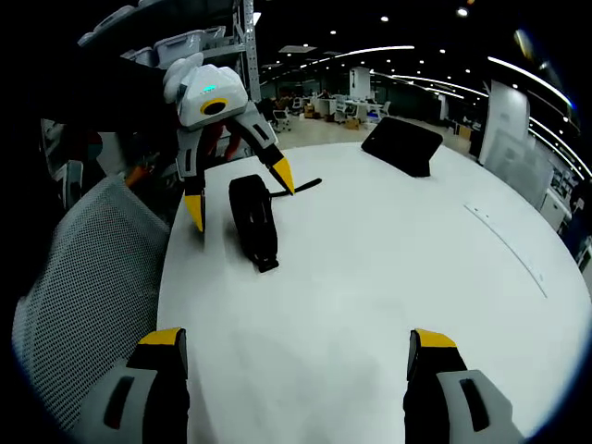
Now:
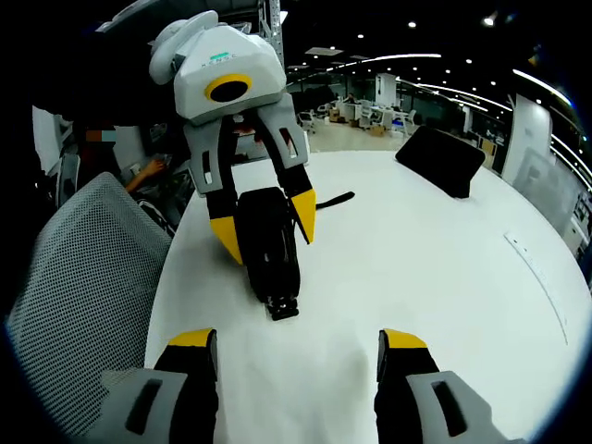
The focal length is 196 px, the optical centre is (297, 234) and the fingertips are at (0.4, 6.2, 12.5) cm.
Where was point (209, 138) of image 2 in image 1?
[193, 139]
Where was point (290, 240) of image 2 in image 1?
[268, 211]
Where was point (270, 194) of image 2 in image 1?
[251, 179]
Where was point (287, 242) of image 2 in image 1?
[266, 212]
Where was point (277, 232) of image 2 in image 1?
[259, 204]
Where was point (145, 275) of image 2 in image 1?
[150, 264]
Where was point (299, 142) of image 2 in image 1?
[268, 132]
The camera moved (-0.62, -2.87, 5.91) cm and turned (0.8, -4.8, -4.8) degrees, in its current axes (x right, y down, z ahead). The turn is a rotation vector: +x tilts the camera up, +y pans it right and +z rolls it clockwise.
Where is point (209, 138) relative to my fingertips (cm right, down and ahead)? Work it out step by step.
Same point in image 1: (193, 139)
Lens distortion: too large to triangulate
Depth by eye ≈ 13.5 cm
Right of the camera ≈ -7.2 cm
Down from the camera ≈ -7.9 cm
From the fingertips = (right, down, depth) - fingertips = (-7.2, -7.9, 13.5) - (0.4, 6.2, 12.5) = (-7.6, -14.1, 1.0) cm
Between the fingers? no
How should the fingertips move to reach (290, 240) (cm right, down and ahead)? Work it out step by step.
Same point in image 1: (268, 211)
Lens distortion: small
Corrected for the turn = (268, 211) rotated by (-0.8, 4.8, 4.8) degrees = (287, 212)
Parallax in y = 212 - 240 = -28 px
Pixels from centre = 212 - 234 = -22 px
Depth = (focal length * move down - pixels from centre * move ahead) / parallax = (196 * (-2.87) - (-22) * 5.91) / (-28) = (-562.52 - (-130.02)) / (-28) = -432.5 / (-28) = 15.4 cm
Right of the camera = (x - centre x) * depth / focal length = (290 - 297) * 15.4 / 196 = -0.5 cm
Down from the camera = (y - centre y) * depth / focal length = (240 - 234) * 15.4 / 196 = 0.5 cm
From the fingertips = (right, down, depth) - fingertips = (-0.5, 0.5, 15.4) - (0.4, 6.2, 12.5) = (-0.9, -5.7, 2.9) cm
Between the fingers? no
